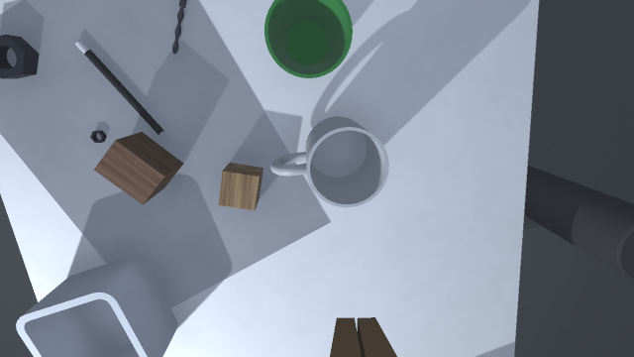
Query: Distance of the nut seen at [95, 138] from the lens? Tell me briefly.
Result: In this image, the depth of the nut seen at [95, 138] is roughly 39.5 centimeters.
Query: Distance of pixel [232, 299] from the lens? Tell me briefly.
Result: In this image, the depth of pixel [232, 299] is roughly 46.0 centimeters.
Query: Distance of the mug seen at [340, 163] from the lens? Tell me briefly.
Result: In this image, the depth of the mug seen at [340, 163] is roughly 41.3 centimeters.
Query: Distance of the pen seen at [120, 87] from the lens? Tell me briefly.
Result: In this image, the depth of the pen seen at [120, 87] is roughly 37.8 centimeters.
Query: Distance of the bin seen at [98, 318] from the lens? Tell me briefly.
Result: In this image, the depth of the bin seen at [98, 318] is roughly 45.5 centimeters.
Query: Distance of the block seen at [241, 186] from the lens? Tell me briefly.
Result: In this image, the depth of the block seen at [241, 186] is roughly 37.9 centimeters.
